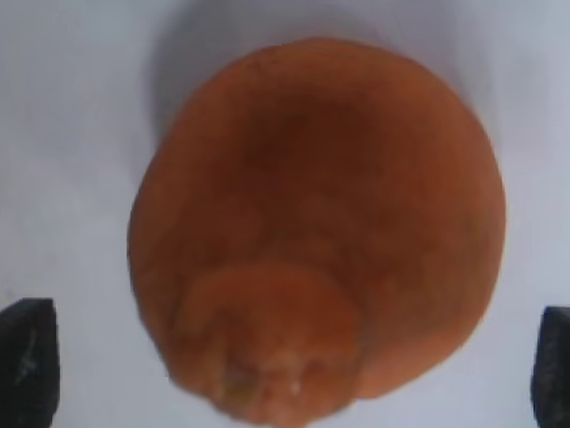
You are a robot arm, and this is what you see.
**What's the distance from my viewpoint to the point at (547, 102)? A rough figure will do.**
about 6 in

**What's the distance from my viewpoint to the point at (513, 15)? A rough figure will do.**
about 6 in

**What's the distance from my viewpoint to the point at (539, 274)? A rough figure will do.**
about 7 in

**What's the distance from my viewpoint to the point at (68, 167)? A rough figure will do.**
about 8 in

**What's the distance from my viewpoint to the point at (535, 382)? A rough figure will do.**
about 5 in

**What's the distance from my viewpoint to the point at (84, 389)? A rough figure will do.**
about 9 in

